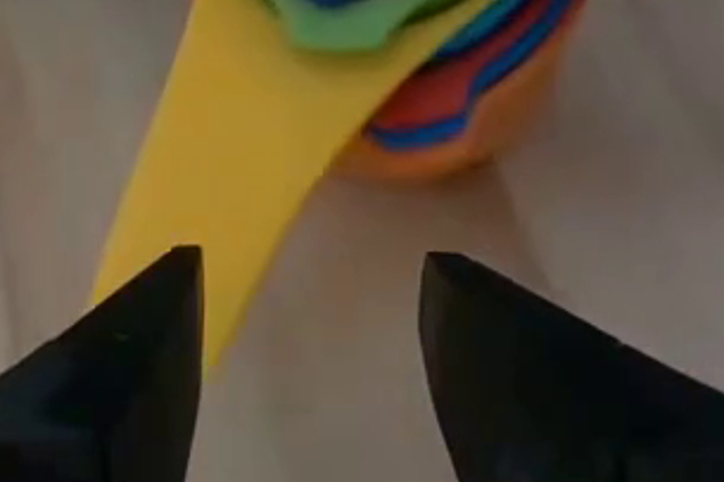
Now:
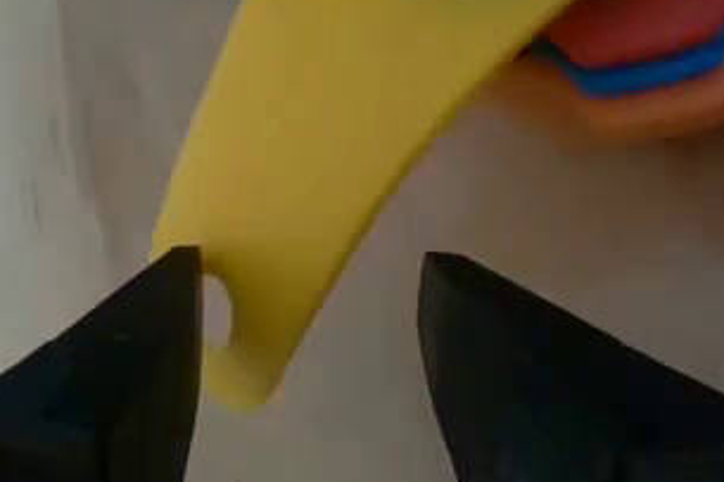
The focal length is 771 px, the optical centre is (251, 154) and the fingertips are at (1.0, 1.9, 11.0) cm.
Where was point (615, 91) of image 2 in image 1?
[400, 148]
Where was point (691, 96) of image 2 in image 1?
[445, 152]
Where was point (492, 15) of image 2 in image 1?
[350, 95]
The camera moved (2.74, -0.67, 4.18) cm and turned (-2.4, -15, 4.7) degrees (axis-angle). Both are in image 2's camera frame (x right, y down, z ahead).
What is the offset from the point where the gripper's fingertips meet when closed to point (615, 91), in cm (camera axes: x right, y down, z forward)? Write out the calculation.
Same point in image 1: (400, 148)
Lens distortion: too large to triangulate
Estimated depth: about 10.2 cm
Right of the camera = (x - centre x) * depth / focal length = (615 - 251) * 10.2 / 771 = 4.8 cm
Down from the camera = (y - centre y) * depth / focal length = (91 - 154) * 10.2 / 771 = -0.8 cm
Offset = (right, down, depth) - fingertips = (4.8, -0.8, 10.2) - (1.0, 1.9, 11.0) = (3.8, -2.7, -0.8) cm
Between the fingers? no
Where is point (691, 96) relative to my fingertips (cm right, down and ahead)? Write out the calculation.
Same point in image 1: (445, 152)
Lens distortion: too large to triangulate
Estimated depth: about 9.7 cm
Right of the camera = (x - centre x) * depth / focal length = (691 - 251) * 9.7 / 771 = 5.5 cm
Down from the camera = (y - centre y) * depth / focal length = (96 - 154) * 9.7 / 771 = -0.7 cm
Offset = (right, down, depth) - fingertips = (5.5, -0.7, 9.7) - (1.0, 1.9, 11.0) = (4.5, -2.6, -1.3) cm
Between the fingers? no
